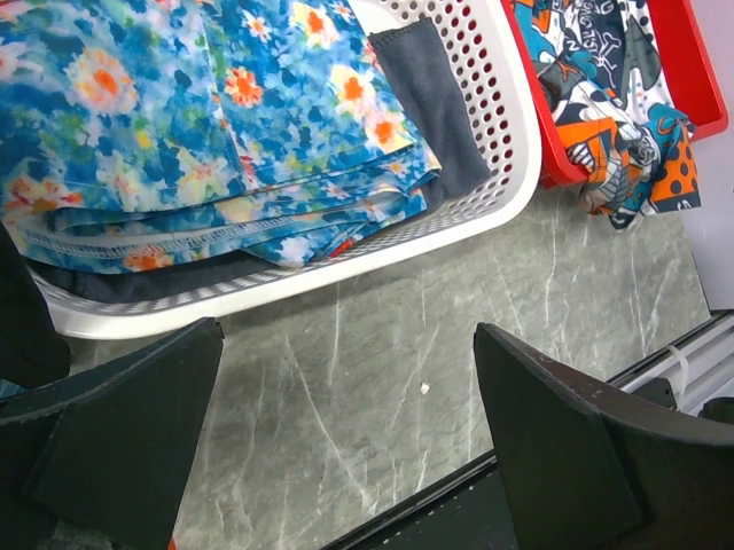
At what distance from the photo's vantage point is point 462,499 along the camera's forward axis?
0.36 metres

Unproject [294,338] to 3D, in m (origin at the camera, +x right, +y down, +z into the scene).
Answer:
(-0.051, 0.043, 0.321)

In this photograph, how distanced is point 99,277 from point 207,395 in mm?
147

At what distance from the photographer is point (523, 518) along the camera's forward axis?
103 mm

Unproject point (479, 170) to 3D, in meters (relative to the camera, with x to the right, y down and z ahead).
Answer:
(0.088, -0.083, 0.344)

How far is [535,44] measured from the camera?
0.44 meters

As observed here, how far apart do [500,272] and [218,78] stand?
28.1 cm

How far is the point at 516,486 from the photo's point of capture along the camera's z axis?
0.353ft

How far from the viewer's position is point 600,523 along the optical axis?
0.07 meters

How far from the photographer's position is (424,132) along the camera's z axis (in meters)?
0.37

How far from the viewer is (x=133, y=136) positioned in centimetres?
24.5

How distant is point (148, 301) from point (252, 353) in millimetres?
81

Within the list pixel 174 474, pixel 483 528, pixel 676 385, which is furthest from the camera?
pixel 676 385

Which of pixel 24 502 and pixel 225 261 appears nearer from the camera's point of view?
pixel 24 502

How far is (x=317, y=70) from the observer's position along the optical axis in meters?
0.32

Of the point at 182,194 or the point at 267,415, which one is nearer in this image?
the point at 182,194

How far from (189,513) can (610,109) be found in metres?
0.44

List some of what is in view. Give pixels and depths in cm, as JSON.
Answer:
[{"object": "shorts", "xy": [631, 160], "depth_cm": 37.7}]
